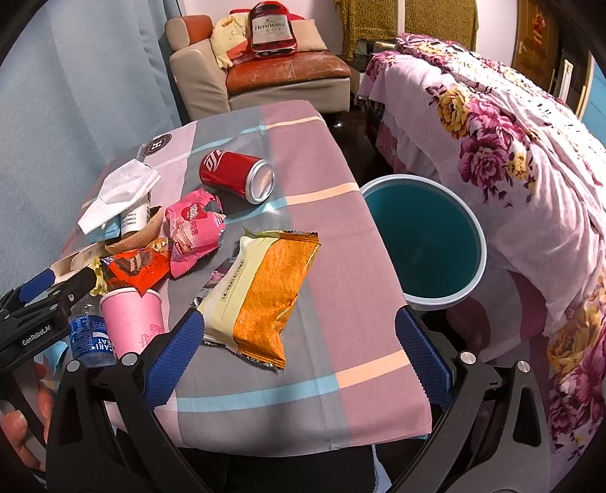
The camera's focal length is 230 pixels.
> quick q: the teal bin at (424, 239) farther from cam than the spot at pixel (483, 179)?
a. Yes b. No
a
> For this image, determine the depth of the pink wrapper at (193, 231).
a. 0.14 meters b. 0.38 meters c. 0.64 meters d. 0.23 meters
d
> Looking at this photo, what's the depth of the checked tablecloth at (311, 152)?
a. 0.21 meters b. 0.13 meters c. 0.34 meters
c
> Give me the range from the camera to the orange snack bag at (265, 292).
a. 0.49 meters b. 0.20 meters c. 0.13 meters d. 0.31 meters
b
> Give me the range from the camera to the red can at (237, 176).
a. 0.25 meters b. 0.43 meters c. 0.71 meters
a
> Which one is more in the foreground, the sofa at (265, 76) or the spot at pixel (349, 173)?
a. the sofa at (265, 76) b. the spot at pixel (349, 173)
b
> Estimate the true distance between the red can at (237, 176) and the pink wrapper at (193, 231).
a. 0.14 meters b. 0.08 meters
b
